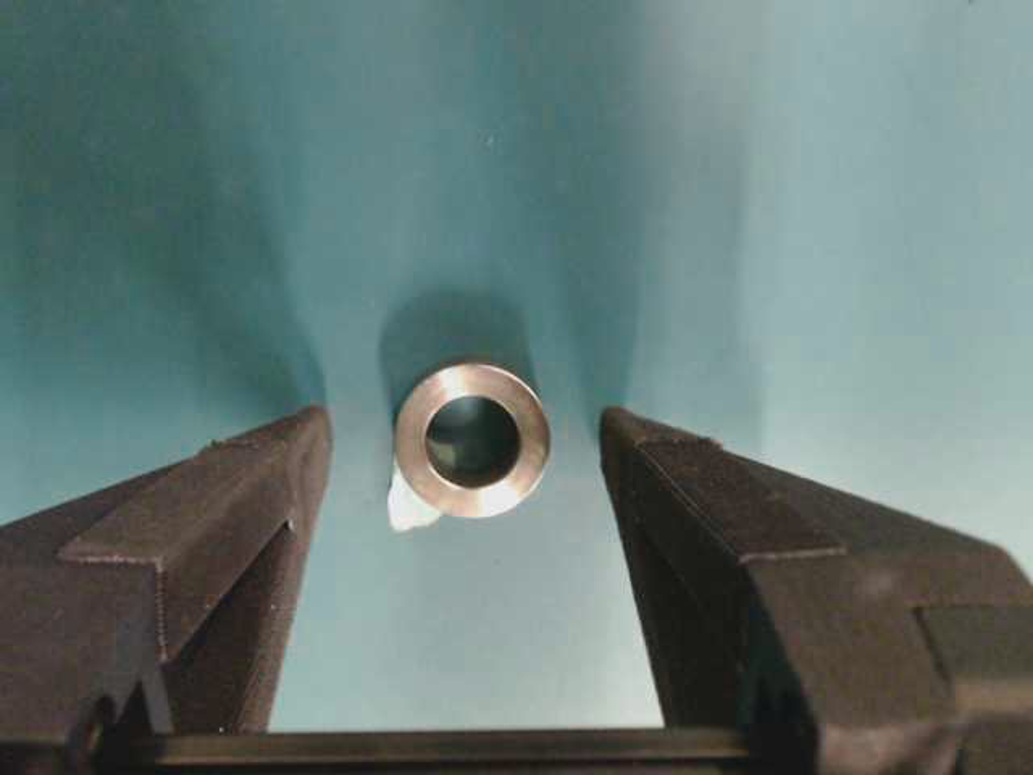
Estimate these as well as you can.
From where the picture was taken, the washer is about 16 cm away.
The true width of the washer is 2 cm.
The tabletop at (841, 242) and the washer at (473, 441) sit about 7 cm from each other.
